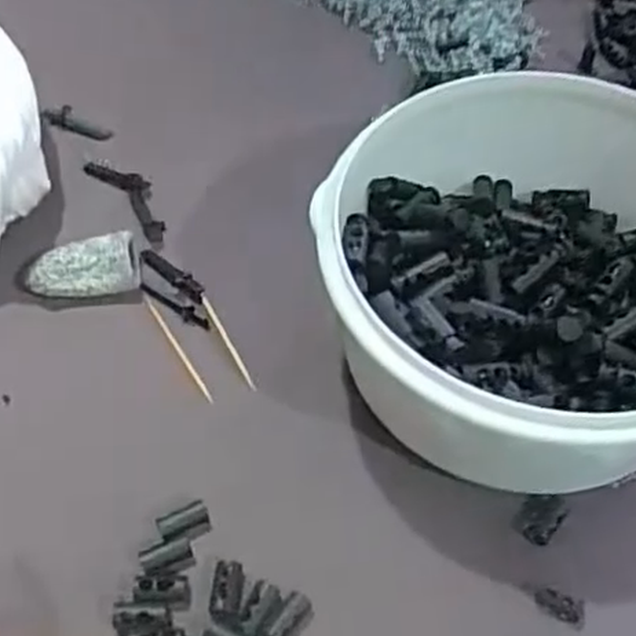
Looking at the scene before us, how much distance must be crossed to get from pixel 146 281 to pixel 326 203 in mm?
108

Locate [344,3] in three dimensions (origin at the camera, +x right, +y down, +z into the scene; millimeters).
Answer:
(15, -175, 490)

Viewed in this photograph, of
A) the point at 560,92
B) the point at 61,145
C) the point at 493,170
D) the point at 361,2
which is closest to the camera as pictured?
the point at 560,92

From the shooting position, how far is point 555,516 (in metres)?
0.311

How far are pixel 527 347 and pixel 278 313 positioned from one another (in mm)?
109

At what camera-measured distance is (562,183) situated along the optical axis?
0.378 m

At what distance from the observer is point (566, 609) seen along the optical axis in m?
0.293

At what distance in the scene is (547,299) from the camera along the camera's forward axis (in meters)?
0.324

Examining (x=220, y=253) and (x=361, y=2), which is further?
(x=361, y=2)

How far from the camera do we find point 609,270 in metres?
0.329

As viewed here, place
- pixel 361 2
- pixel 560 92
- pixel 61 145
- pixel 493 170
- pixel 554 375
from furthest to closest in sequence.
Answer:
pixel 361 2, pixel 61 145, pixel 493 170, pixel 560 92, pixel 554 375

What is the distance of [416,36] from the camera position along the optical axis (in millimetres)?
472

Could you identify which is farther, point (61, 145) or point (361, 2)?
point (361, 2)

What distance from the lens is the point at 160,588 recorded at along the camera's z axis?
29.6cm

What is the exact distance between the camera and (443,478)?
32.4 cm

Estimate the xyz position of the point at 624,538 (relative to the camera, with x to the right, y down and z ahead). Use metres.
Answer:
(0.113, 0.081, 0.310)

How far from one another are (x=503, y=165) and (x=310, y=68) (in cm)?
18.8

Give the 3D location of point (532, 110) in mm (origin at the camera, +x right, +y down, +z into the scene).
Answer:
(88, -85, 355)

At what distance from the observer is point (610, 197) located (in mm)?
373

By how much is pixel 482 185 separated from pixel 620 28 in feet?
0.520

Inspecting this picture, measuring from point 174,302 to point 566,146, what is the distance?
0.179 metres

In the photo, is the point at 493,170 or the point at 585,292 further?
the point at 493,170
